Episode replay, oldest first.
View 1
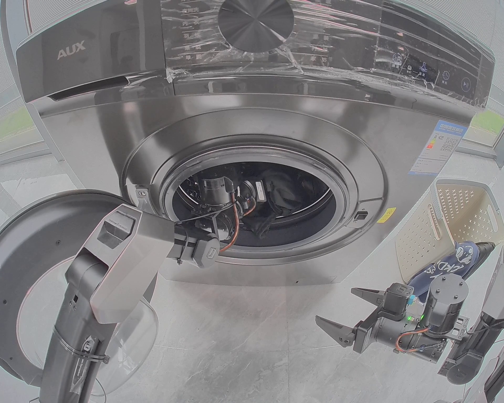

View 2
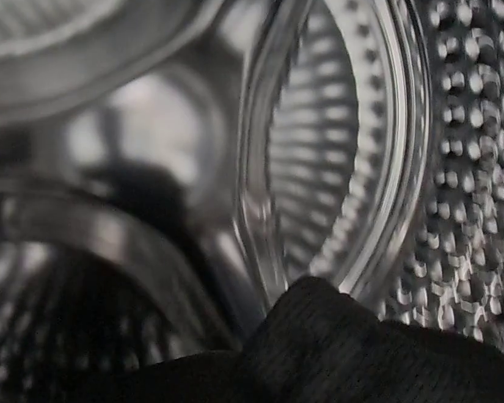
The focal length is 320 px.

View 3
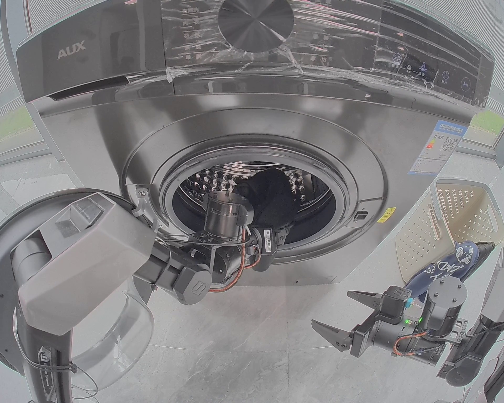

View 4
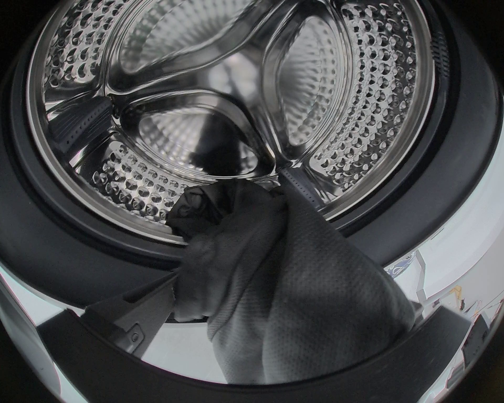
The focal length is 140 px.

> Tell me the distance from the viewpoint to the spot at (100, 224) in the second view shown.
15.7 cm.
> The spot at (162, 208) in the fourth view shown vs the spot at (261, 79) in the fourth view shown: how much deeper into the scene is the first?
4.1 cm.
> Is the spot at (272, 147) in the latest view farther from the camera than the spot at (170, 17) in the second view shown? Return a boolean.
True
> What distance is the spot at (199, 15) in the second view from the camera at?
15.4 cm.
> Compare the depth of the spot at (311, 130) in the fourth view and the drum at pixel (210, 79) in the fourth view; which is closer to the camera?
The drum at pixel (210, 79) in the fourth view.
